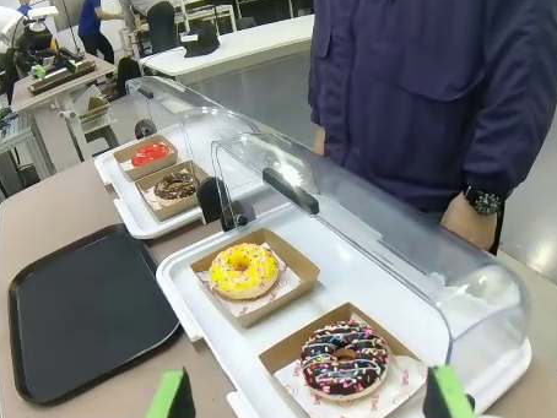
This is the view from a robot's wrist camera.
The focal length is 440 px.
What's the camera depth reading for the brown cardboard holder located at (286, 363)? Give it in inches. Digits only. 18.8
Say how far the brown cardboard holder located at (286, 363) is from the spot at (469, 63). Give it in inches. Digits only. 17.7
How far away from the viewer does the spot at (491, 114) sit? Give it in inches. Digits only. 21.4
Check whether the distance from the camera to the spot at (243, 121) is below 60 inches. yes
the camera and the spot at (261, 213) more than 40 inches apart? no
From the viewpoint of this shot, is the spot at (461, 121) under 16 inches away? no
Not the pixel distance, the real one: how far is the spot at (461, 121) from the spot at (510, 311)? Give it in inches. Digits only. 13.7
